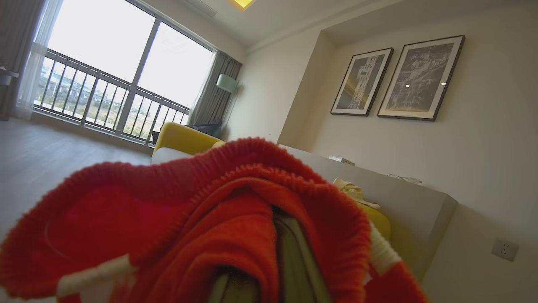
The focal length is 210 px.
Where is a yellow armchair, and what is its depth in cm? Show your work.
Pixel: (180, 138)
Edge pixels: (158, 137), (219, 139)
Apparent size = √((219 − 158)² + (139 − 137)²) = 61 px
Physical size ≈ 67.6 cm
Distance from the camera = focal length × physical size / apparent size = 210 × 67.6 / 61 = 232.7 cm
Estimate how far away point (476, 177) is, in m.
1.002
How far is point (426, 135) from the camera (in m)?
1.273
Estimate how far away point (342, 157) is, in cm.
169.2
